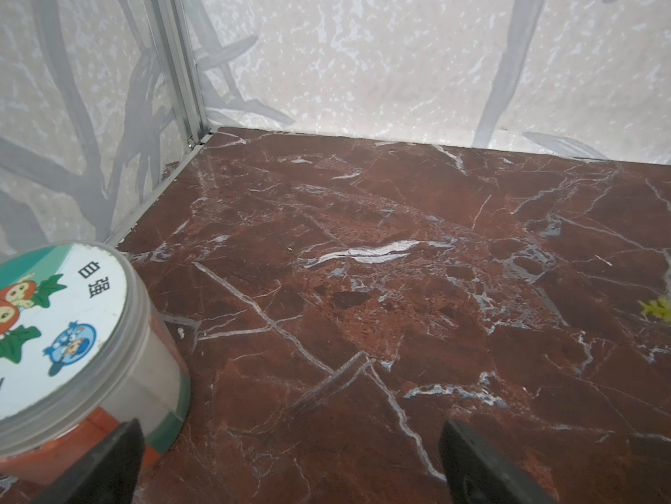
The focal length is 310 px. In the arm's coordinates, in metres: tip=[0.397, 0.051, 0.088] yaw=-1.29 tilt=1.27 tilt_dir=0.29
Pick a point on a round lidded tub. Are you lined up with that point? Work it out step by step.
Round lidded tub: pixel (14, 334)
Spot straight below the gripper: (298, 498)
Error right in the picture ≈ -0.102 m
Error up in the picture ≈ 0.032 m
Picture right, in the arm's axes = (cos(yaw), sin(yaw)) = (cos(-1.29), sin(-1.29)) = (0.277, -0.961)
Picture up, in the arm's axes = (-sin(yaw), cos(yaw)) = (0.961, 0.277)
Move = error right × picture right + error up × picture up = -0.102 × (0.277, -0.961) + 0.032 × (0.961, 0.277) = (0.002, 0.107) m
Goal = tip + move = (0.397, 0.051) + (0.002, 0.107) = (0.399, 0.158) m
Length of the move = √(0.002² + 0.107²) = 0.107 m
Lined up (within 0.02 m)? 0.107 ≥ 0.02, so no
